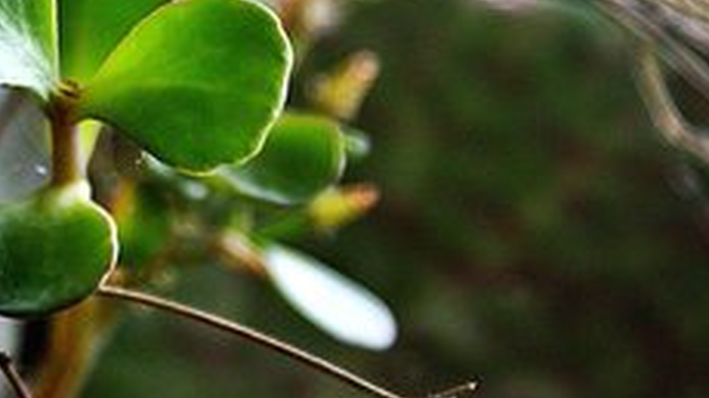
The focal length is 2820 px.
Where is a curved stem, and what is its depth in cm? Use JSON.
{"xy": [297, 353], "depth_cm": 24.4}
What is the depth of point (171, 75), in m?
0.242
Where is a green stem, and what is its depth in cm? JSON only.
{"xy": [66, 140], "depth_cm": 24.8}
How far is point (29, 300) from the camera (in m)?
0.236
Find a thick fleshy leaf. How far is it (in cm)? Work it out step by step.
Pixel: (195, 81)
Opposite edges: (84, 115), (288, 47)
Size in the image = sqrt((288 - 84)**2 + (115 - 47)**2) = 215 px
Actual size ~ 1.8 cm
Distance from the camera = focal length * actual size / size in the image = 2820 * 1.8 / 215 = 23.6 cm
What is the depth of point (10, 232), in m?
0.239
